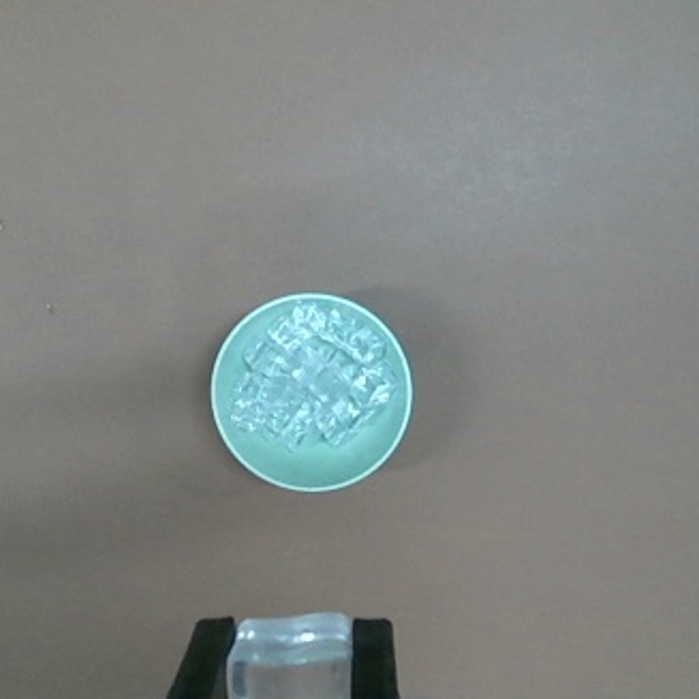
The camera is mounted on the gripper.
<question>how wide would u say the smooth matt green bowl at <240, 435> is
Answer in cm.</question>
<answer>Approximately 13.5 cm</answer>
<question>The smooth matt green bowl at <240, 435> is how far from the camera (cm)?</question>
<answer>Approximately 56.5 cm</answer>
